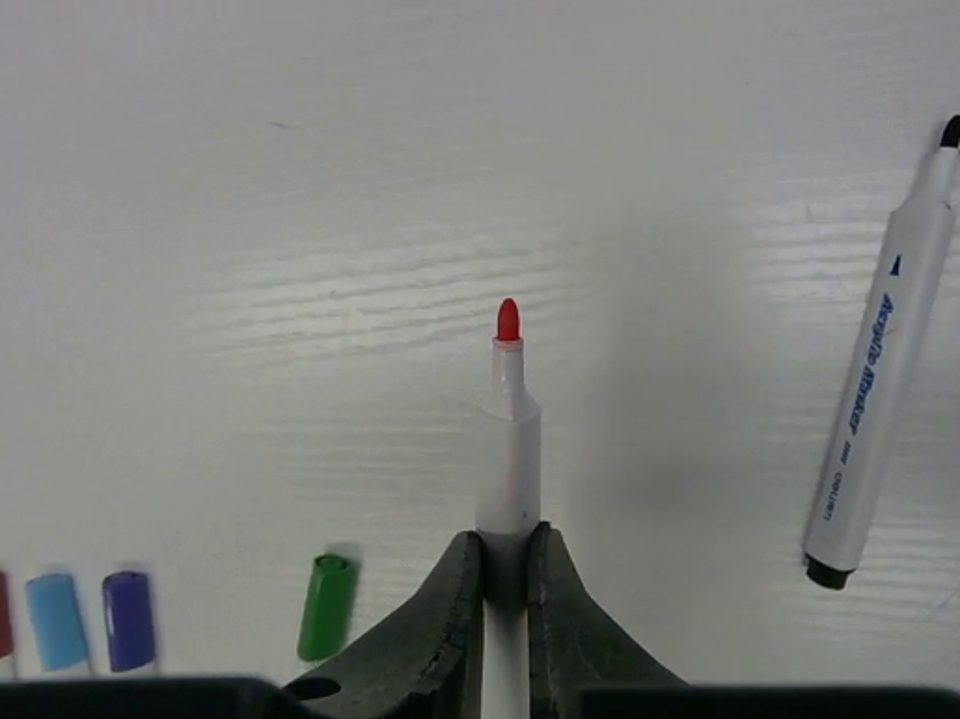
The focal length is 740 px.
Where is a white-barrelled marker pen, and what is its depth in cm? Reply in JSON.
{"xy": [919, 224], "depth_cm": 16.9}
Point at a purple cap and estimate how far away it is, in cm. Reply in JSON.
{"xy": [125, 587], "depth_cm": 23.2}
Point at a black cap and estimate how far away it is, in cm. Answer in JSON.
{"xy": [824, 576], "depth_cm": 18.6}
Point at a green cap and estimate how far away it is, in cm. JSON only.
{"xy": [332, 578], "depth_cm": 21.4}
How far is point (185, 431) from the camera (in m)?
0.220
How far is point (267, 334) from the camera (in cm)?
20.8
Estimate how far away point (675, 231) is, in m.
0.182
